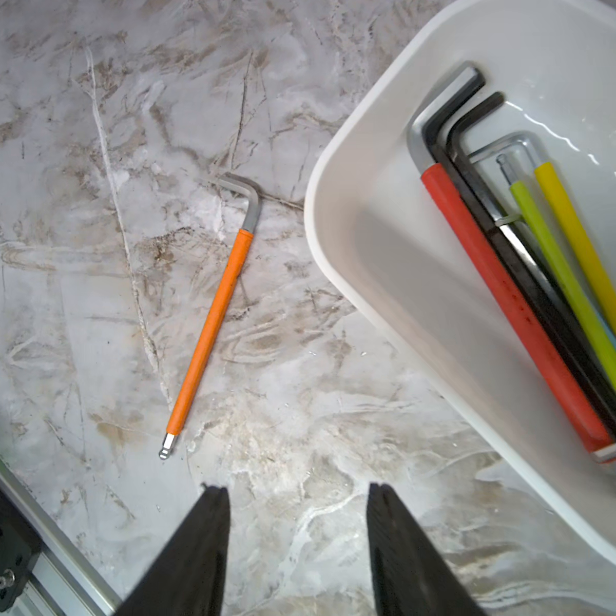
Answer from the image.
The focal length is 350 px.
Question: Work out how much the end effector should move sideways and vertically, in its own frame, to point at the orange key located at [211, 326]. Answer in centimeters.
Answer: left: 6.9; down: 4.3

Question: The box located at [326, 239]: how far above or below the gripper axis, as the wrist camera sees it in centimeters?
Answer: up: 3.3

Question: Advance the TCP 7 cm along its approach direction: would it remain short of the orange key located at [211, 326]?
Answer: Yes

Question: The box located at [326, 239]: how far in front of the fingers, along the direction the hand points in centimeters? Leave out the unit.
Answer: 12.4

